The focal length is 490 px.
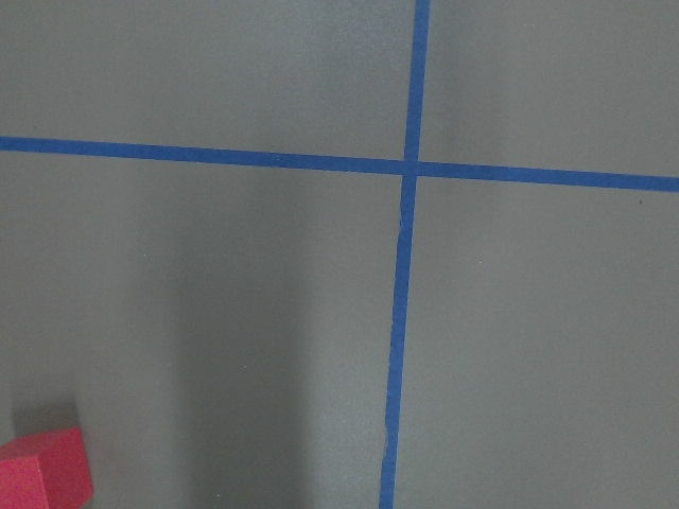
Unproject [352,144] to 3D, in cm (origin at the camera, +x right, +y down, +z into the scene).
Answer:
(0.9, -7.6, 34.4)

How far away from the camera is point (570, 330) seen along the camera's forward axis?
13.63 inches

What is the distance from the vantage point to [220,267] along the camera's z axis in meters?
0.349

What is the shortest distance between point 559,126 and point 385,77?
0.126 meters

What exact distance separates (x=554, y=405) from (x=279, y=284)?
21.4cm

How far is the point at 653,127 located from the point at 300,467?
1.133 feet

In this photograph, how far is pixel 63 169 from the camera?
348 mm

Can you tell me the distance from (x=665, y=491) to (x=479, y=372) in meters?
0.161

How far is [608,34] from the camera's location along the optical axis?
0.339m

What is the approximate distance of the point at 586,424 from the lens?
1.143 ft

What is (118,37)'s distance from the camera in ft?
1.128

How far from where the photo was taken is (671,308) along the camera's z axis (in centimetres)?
34.5

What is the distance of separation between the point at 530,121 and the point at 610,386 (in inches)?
7.72

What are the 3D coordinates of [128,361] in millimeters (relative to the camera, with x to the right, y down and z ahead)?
(-151, 78, 351)

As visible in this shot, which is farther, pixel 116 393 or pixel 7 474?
pixel 116 393

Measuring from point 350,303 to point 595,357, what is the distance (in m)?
0.178

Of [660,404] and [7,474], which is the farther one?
[660,404]

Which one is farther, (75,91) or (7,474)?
(75,91)

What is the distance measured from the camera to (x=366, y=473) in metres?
0.351

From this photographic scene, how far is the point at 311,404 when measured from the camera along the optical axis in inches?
13.79

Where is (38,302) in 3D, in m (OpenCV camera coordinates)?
(-0.216, 0.036, 0.351)
